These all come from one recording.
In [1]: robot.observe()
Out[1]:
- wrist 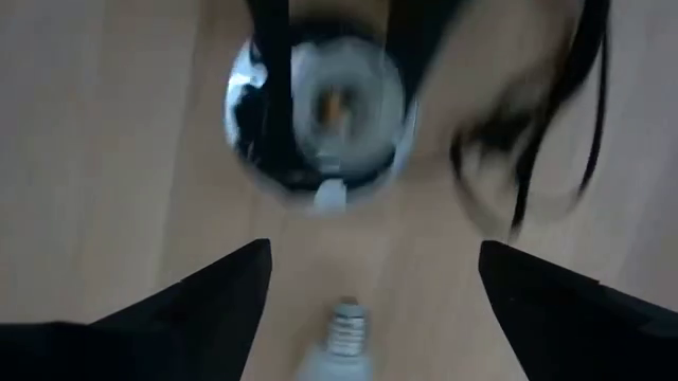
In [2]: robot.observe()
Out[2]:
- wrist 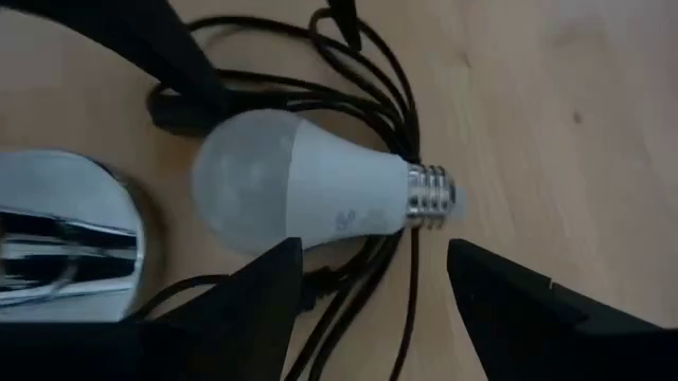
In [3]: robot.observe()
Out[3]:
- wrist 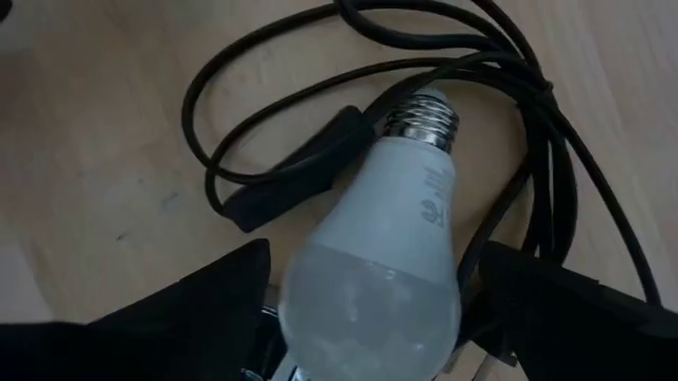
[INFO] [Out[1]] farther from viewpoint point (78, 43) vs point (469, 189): point (469, 189)
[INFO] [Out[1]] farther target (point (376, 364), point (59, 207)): point (376, 364)
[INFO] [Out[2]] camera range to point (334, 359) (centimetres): 16
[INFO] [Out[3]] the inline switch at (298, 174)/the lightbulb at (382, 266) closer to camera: lightbulb
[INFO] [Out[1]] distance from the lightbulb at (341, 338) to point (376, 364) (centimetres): 3
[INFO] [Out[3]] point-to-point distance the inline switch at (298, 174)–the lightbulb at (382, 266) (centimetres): 5
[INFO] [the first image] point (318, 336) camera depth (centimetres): 22
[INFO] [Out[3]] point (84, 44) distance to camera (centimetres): 15
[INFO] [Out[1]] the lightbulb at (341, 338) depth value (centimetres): 22
